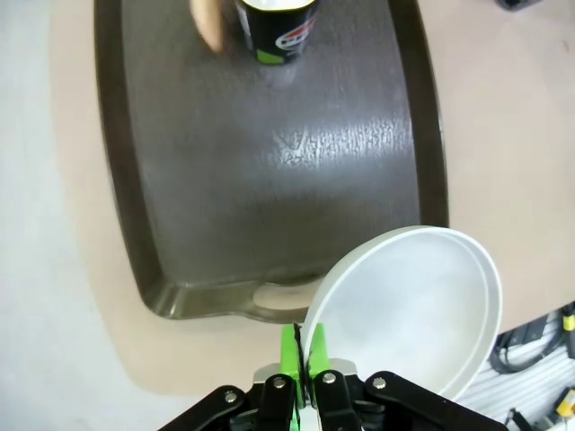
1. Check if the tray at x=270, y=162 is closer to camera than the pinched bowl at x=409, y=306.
no
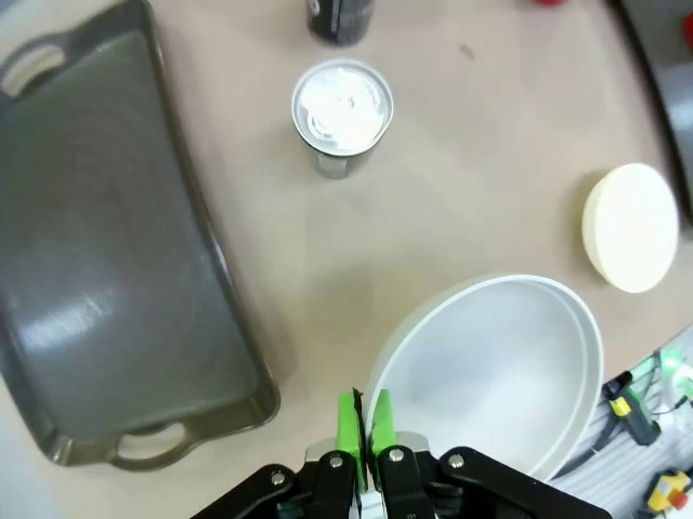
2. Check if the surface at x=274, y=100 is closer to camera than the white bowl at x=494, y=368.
no
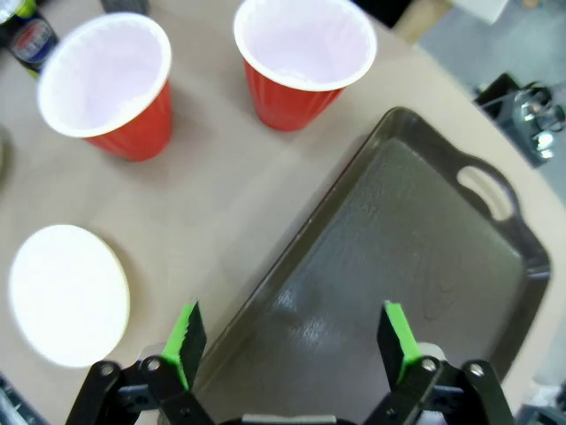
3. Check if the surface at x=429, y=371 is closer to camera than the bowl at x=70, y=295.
yes
